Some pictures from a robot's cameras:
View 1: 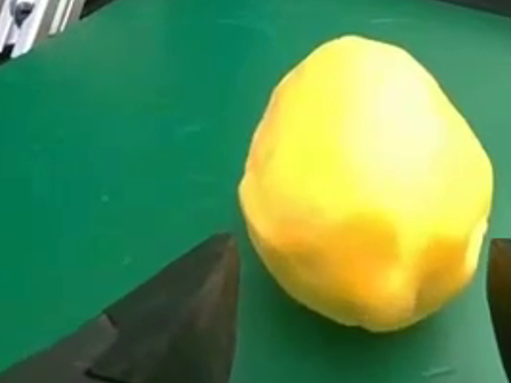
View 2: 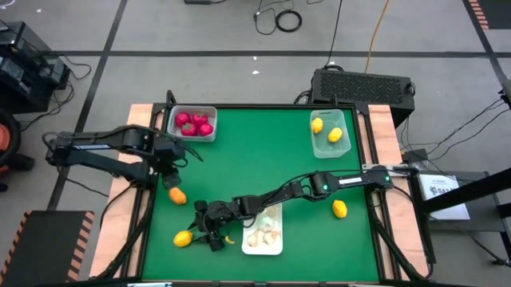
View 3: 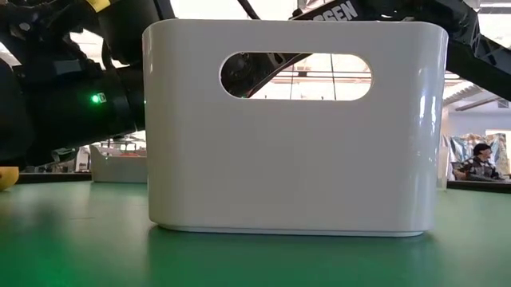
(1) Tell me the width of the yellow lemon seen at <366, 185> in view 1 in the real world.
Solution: 4.8 centimeters
